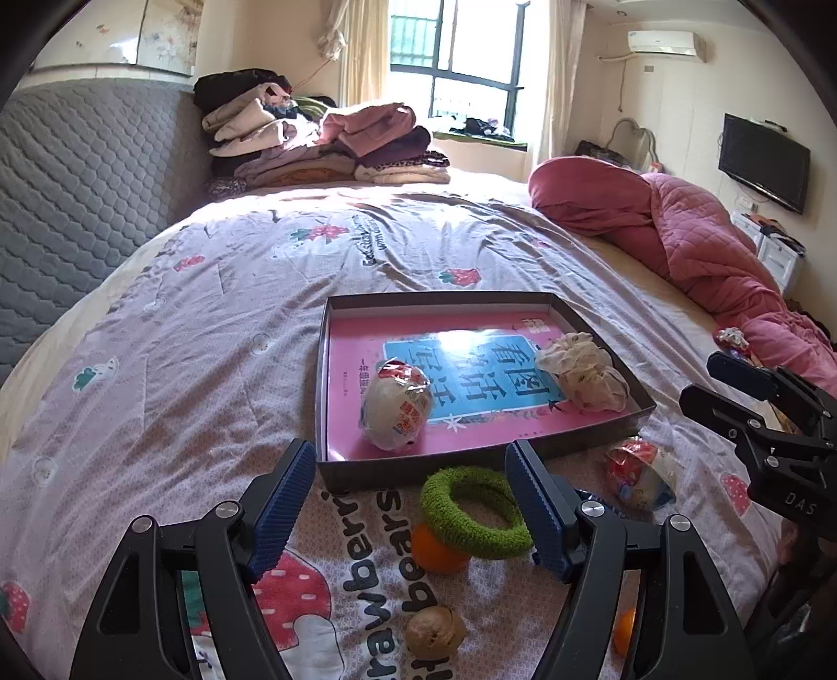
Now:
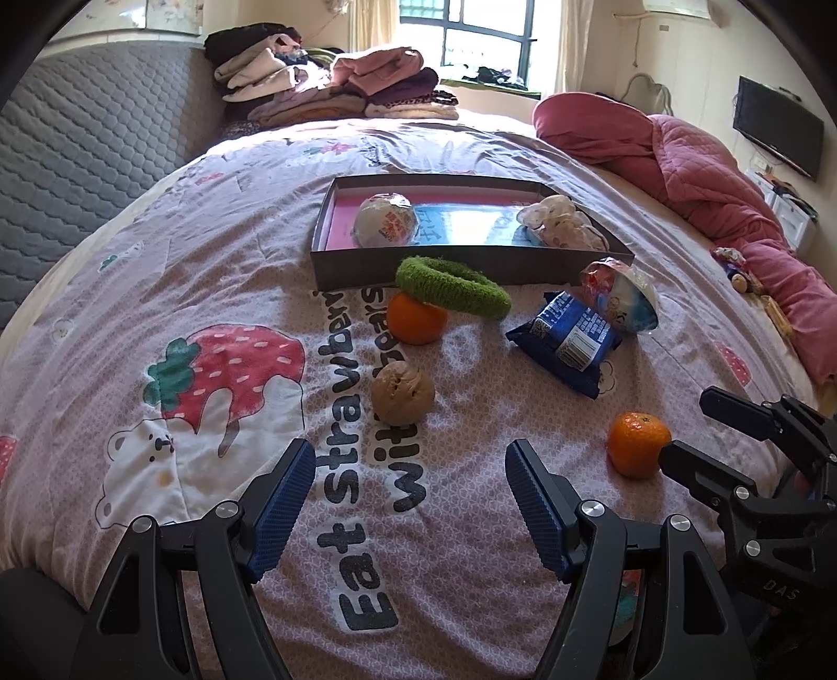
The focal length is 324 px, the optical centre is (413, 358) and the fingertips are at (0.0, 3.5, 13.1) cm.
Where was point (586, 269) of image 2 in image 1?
[614, 454]
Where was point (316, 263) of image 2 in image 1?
[323, 472]
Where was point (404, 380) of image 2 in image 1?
[440, 635]
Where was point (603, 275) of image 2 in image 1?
[630, 467]
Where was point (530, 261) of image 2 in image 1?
[555, 445]
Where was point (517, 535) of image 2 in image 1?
out of view
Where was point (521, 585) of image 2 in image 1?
out of view
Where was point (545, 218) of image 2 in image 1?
[569, 370]
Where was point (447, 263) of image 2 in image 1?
[470, 472]
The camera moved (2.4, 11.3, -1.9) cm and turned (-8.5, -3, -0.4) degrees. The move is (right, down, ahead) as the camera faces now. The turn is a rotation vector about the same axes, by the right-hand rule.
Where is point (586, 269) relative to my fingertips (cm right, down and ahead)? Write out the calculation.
Match in image 1: (614, 454)
Lens distortion: too large to triangulate
Depth by eye ≈ 22.1 cm
Right of the camera ≈ 13.6 cm
Down from the camera ≈ -7.0 cm
From the fingertips = (right, down, depth) − fingertips = (13.6, -7.0, 22.1) − (0.0, 3.5, 13.1) = (13.6, -10.5, 9.0) cm
Would closing now pinch that exact spot? no
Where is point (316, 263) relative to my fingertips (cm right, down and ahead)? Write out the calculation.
Match in image 1: (323, 472)
Lens distortion: too large to triangulate
Depth by eye ≈ 22.5 cm
Right of the camera ≈ -7.2 cm
Down from the camera ≈ -7.1 cm
From the fingertips = (right, down, depth) − fingertips = (-7.2, -7.1, 22.5) − (0.0, 3.5, 13.1) = (-7.2, -10.6, 9.4) cm
Would closing now pinch that exact spot? no
